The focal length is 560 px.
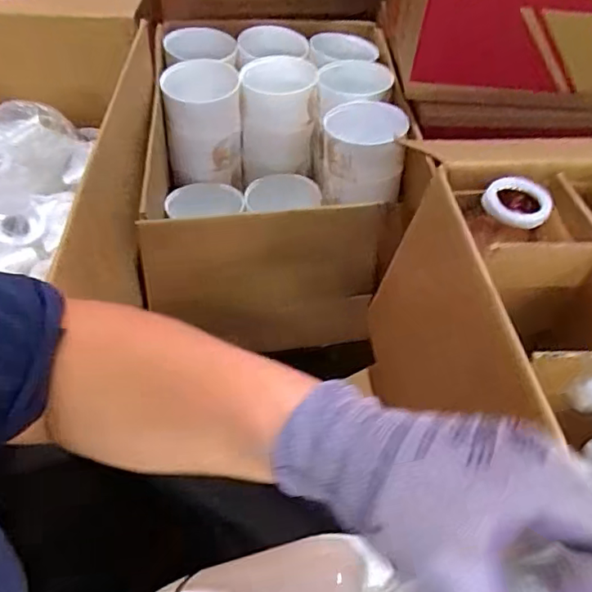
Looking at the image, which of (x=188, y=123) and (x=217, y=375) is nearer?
(x=217, y=375)

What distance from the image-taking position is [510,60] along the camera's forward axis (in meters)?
0.91

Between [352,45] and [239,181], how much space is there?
36.8cm

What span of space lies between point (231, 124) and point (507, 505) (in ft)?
2.92

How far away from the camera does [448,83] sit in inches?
37.20

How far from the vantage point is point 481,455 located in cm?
20.9

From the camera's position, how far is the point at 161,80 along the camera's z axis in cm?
96.1

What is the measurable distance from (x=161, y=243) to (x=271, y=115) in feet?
1.20

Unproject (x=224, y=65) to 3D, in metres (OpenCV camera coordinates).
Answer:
(-0.132, -0.426, 1.034)

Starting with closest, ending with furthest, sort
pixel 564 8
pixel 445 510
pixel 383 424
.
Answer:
pixel 445 510, pixel 383 424, pixel 564 8

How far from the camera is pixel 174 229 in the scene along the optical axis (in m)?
0.77

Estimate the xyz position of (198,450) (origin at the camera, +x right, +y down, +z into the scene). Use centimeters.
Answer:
(-4.9, 7.8, 28.3)

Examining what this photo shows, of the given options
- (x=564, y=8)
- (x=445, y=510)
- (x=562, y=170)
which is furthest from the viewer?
(x=564, y=8)

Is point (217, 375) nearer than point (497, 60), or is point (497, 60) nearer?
point (217, 375)

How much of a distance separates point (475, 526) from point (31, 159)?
2.899 feet

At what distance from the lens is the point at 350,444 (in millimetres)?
231

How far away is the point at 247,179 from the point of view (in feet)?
3.63

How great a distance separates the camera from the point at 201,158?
3.414ft

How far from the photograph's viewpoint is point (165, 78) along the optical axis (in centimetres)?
96.7

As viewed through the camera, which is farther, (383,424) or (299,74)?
(299,74)

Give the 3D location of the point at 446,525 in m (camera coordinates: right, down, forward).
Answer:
(0.055, 0.084, 0.205)

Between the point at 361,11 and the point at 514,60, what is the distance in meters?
0.49

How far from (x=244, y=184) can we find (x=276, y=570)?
0.88 m
